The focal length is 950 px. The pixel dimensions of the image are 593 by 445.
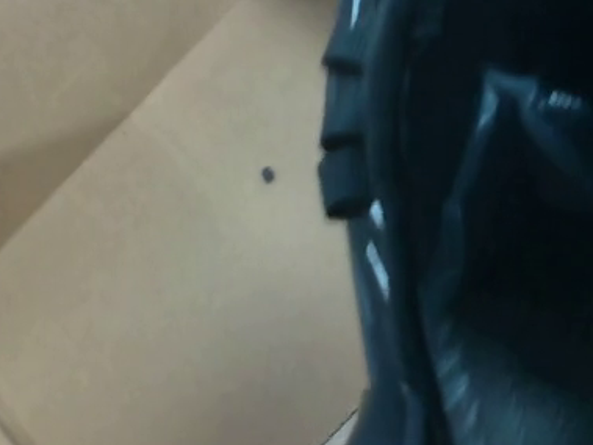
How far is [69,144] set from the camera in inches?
17.62

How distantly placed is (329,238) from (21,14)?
153 millimetres

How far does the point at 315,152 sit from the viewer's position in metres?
0.430

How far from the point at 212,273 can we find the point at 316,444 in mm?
91

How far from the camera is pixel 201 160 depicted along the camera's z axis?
1.460 ft

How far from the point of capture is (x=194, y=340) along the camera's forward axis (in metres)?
0.421

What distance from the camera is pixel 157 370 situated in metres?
0.422

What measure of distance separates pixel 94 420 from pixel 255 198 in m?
0.122

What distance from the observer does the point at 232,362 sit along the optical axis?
16.25 inches

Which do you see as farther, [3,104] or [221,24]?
[221,24]

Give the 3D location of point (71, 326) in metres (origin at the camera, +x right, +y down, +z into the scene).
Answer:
(-0.104, 0.048, 0.442)

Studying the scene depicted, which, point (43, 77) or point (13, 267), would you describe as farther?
point (13, 267)

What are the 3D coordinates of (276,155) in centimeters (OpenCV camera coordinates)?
(-0.9, -3.0, 43.4)

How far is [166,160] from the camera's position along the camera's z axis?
1.478ft

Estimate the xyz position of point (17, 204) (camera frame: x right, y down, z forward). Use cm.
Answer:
(-12.9, -0.8, 45.1)

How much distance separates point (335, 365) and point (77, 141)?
6.38 inches

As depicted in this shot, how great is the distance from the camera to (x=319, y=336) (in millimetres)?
404

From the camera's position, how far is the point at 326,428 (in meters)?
0.393

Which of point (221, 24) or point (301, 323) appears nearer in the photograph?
point (301, 323)

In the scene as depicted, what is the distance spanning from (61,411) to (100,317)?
45 millimetres

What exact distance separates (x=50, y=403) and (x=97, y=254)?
71 mm
